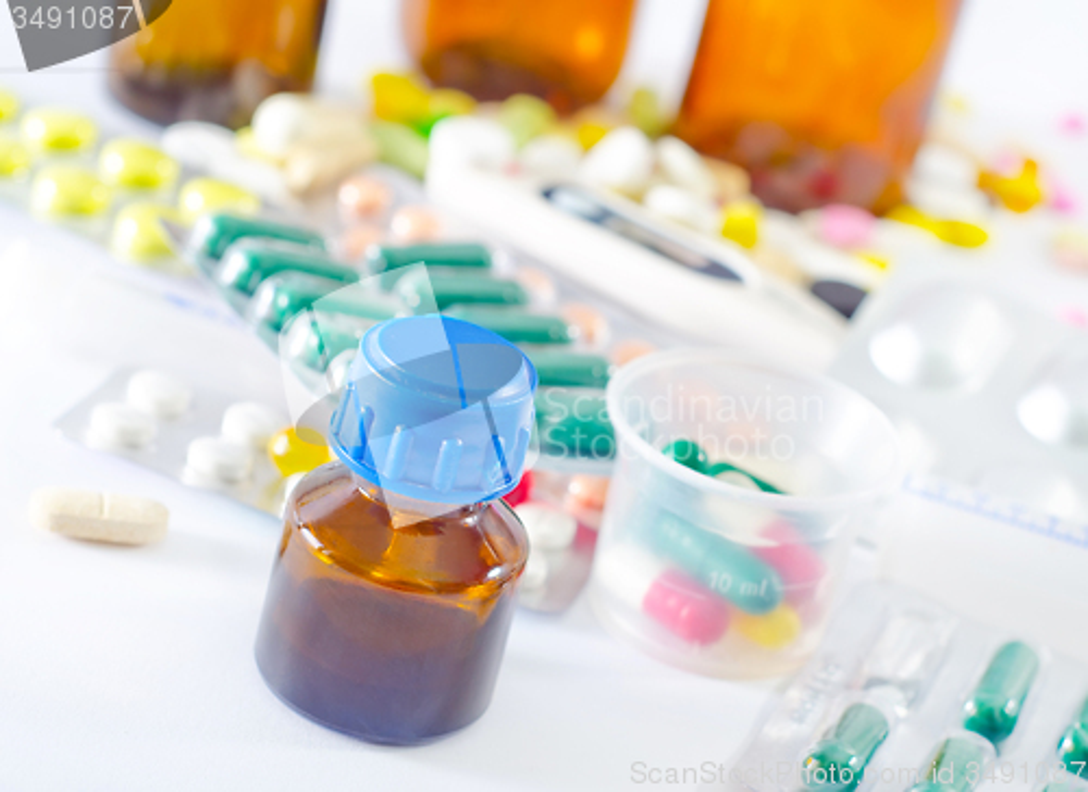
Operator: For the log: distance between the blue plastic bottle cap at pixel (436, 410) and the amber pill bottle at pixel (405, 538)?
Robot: 0.020 m.
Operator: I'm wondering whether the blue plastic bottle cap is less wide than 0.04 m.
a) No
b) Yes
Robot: b
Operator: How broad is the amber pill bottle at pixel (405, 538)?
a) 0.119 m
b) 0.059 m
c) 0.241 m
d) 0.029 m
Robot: d
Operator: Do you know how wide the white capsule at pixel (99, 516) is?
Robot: 0.006 m.
